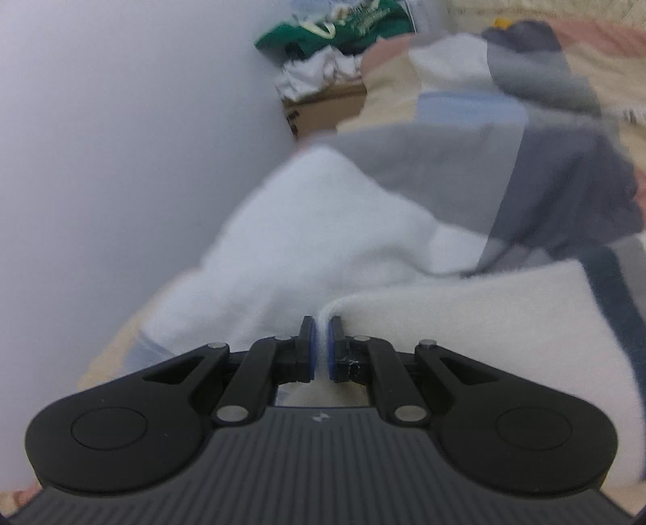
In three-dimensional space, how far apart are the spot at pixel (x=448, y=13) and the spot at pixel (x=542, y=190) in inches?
33.8
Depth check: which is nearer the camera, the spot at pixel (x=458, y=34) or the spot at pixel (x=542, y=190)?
spot at pixel (x=542, y=190)
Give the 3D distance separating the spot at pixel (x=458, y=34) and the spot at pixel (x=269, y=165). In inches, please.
24.5
